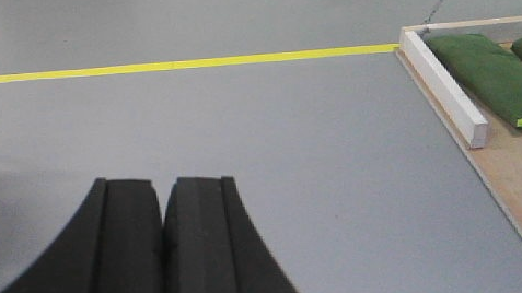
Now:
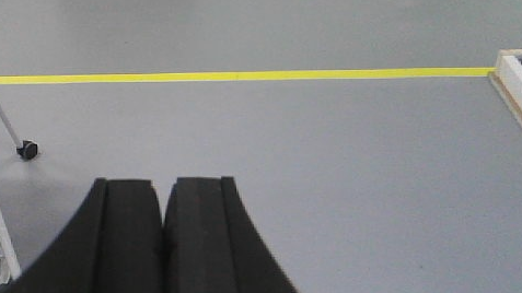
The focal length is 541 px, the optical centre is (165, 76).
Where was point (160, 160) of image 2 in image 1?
[102, 146]
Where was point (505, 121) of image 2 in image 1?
[408, 89]
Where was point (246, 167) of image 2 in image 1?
[185, 147]
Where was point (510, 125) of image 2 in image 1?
[413, 92]
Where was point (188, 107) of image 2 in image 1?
[127, 96]
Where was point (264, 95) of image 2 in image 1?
[197, 81]
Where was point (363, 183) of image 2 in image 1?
[287, 151]
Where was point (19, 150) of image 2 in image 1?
out of view
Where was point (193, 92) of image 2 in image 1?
[131, 82]
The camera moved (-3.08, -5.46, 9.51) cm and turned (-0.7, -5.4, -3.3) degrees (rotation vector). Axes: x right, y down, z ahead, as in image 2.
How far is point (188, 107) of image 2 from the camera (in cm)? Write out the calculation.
Same point in image 1: (127, 96)
Lens distortion: small
Corrected for the turn = (127, 96) rotated by (0.7, 5.4, 3.3) degrees = (177, 89)
Disparity in y = 89 - 107 = -18 px
Pixels from centre = 89 - 76 = 13 px
Depth = (focal length × move down - pixels from centre × move ahead) / disparity = (541 × (-5.46) - 13 × 9.51) / (-18) = (-2953.86 - 123.63) / (-18) = -3077.49 / (-18) = 171.0 cm
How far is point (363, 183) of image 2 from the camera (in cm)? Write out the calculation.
Same point in image 1: (287, 151)
Lens distortion: small
Corrected for the turn = (287, 151) rotated by (0.7, 5.4, 3.3) degrees = (337, 155)
Disparity in y = 155 - 183 = -28 px
Pixels from centre = 155 - 76 = 79 px
Depth = (focal length × move down - pixels from centre × move ahead) / disparity = (541 × (-5.46) - 79 × 9.51) / (-28) = (-2953.86 - 751.29) / (-28) = -3705.15 / (-28) = 132.3 cm
